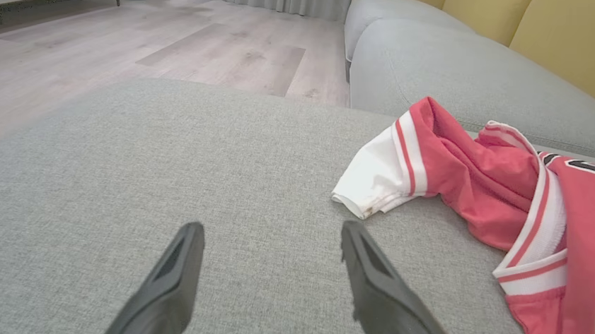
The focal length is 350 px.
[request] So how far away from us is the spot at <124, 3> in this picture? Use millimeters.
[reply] 2753 millimeters
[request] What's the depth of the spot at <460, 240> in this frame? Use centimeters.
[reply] 25.2 centimeters
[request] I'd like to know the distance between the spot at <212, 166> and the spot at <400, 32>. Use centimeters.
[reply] 109.7 centimeters
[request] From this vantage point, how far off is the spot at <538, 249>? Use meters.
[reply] 0.215 meters
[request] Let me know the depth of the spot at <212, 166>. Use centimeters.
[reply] 28.4 centimeters
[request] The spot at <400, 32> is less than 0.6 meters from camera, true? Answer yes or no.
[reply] no
